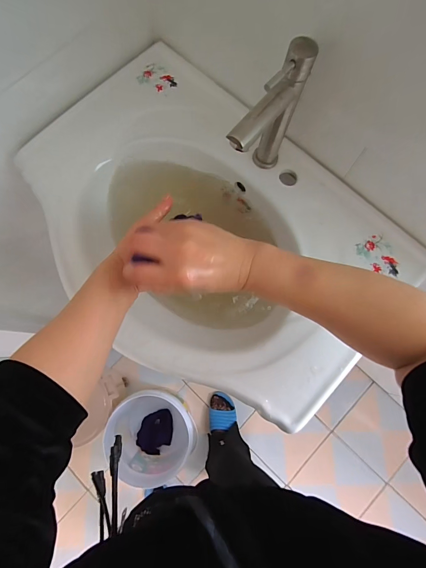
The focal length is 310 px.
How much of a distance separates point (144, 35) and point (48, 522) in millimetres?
695

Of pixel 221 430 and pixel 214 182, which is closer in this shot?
pixel 214 182

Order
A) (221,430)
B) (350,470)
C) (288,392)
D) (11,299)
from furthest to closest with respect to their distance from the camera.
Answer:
1. (350,470)
2. (221,430)
3. (11,299)
4. (288,392)

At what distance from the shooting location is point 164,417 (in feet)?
3.605

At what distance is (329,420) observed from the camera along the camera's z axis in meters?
1.108

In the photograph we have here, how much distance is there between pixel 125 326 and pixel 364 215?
15.58 inches

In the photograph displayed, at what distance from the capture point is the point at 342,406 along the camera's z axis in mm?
1103

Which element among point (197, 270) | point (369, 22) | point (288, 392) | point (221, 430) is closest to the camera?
point (197, 270)

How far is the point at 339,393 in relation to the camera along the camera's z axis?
3.617 feet

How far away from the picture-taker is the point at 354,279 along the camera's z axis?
0.913 feet

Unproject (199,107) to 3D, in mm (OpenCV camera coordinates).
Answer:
(-22, -299, 520)

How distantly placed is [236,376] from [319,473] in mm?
931

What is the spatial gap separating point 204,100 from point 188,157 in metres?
0.098

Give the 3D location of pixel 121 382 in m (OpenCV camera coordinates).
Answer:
(-0.335, 0.360, 1.127)

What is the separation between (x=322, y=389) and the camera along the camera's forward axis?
416 millimetres

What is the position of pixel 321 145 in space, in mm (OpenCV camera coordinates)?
(167, -215, 476)

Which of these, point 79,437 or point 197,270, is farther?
point 79,437

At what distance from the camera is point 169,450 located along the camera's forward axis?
3.616 feet

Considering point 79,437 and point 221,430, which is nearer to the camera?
point 79,437

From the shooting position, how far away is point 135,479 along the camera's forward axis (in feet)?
2.931

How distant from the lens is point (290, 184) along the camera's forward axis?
1.604 feet

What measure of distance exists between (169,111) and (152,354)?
40.6 cm

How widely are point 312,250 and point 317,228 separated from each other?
1.40 inches
